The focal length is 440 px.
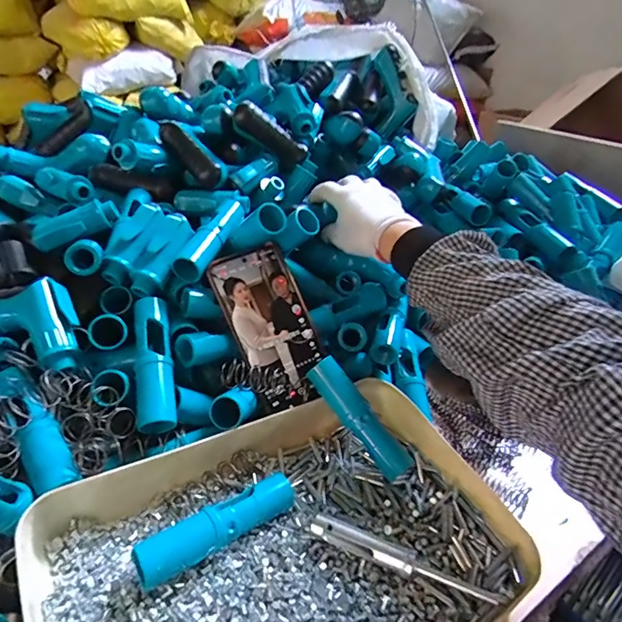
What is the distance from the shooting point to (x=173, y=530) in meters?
0.308

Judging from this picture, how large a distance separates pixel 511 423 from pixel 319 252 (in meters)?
0.303

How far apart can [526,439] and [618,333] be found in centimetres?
10.1

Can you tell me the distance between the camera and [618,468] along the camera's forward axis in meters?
0.234

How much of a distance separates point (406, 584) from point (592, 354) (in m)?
0.199

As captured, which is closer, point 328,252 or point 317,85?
point 328,252

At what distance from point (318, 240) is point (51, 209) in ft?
1.079

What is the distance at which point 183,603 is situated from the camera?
0.292 metres

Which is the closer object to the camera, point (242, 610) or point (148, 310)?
point (242, 610)

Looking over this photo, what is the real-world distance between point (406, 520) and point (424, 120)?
24.49 inches

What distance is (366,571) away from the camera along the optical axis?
31.8 cm

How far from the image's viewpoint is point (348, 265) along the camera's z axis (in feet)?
1.757

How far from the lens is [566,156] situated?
0.790m

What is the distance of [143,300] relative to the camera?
0.406 metres

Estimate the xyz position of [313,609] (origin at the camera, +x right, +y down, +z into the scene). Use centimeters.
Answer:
(0.2, 19.7, 29.2)

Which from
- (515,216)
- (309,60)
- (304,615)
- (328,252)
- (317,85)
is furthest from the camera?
(309,60)

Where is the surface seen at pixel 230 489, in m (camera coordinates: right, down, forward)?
(-0.069, 0.154, 0.380)

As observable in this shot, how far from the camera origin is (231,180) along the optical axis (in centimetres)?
54.5

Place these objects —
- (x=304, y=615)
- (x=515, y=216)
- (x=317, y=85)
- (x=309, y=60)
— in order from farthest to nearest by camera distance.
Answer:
1. (x=309, y=60)
2. (x=317, y=85)
3. (x=515, y=216)
4. (x=304, y=615)

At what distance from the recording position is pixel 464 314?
0.348 meters

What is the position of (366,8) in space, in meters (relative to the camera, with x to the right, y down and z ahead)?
(0.254, -1.399, 2.039)

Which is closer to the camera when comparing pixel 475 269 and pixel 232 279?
pixel 475 269

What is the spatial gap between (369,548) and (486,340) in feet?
0.562
